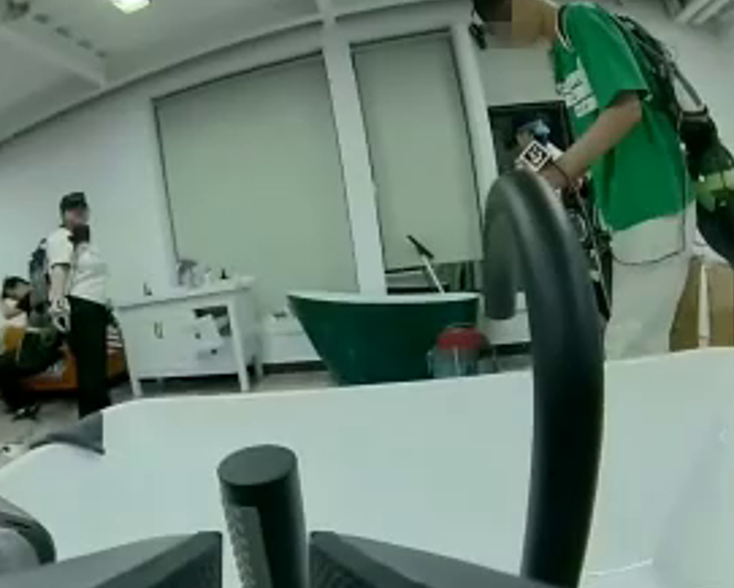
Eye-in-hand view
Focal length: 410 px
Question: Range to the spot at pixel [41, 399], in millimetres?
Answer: 2795 millimetres.

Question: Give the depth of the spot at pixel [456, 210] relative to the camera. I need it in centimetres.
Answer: 339.6 centimetres.

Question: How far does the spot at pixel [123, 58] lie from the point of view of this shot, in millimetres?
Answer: 2897 millimetres.

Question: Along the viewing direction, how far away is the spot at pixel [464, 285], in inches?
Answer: 136.4 inches.

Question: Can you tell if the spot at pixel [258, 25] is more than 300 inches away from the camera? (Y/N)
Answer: N.

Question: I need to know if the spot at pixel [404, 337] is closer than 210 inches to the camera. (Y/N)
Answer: Y.

